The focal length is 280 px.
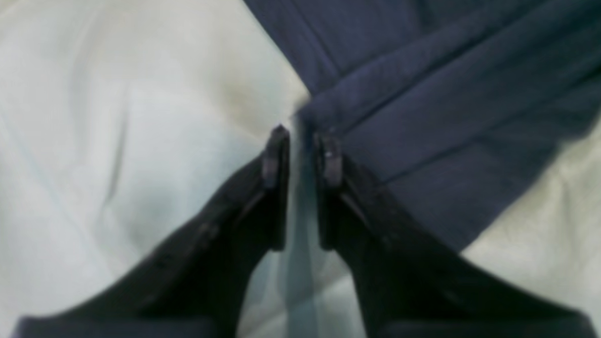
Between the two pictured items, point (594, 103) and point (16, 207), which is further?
point (16, 207)

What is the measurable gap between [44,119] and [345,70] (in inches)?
7.38

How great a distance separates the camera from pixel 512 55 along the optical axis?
133 mm

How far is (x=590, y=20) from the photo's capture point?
12.7 cm

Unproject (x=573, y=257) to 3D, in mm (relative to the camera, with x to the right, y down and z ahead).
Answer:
(140, 45, 136)

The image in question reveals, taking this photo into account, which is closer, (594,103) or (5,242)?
(594,103)

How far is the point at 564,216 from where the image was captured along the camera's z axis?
0.136 m

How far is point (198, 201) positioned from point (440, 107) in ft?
0.465

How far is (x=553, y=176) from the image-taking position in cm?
13.6

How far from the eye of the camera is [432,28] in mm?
138

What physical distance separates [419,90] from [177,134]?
0.446 feet

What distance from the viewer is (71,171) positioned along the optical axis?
0.173 m

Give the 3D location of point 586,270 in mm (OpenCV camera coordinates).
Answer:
(146, 52, 135)

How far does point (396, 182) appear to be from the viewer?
0.141m

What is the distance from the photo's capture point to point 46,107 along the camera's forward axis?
0.172 m

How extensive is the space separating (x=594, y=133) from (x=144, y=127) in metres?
0.242

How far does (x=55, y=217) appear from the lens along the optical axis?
17.6 cm

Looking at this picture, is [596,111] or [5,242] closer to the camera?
[596,111]

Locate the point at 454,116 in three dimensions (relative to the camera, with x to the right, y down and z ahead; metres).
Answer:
(0.078, -0.026, 0.138)

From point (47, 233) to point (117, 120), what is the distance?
89 mm

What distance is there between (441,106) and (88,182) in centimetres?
21.0
